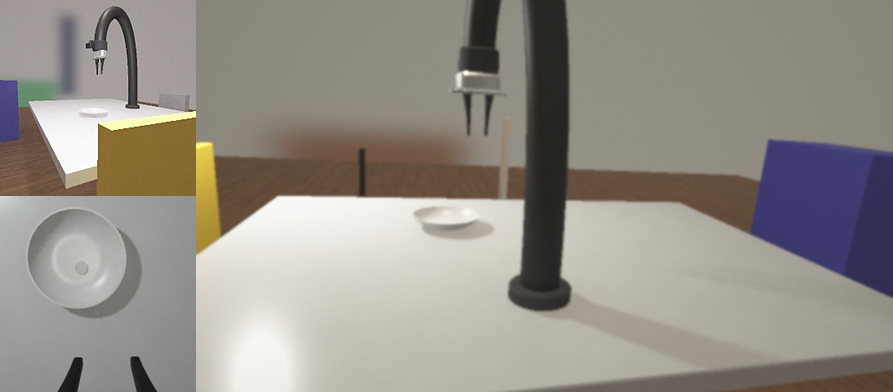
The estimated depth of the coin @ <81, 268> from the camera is 305 mm.
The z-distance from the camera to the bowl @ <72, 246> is 302 mm.
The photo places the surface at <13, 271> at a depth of 314 mm.
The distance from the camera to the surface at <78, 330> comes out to 327 mm.
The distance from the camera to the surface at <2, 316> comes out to 326 mm.
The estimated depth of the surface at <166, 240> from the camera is 301 mm.
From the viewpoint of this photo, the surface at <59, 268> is 308 mm away.
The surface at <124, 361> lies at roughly 333 mm from the camera.
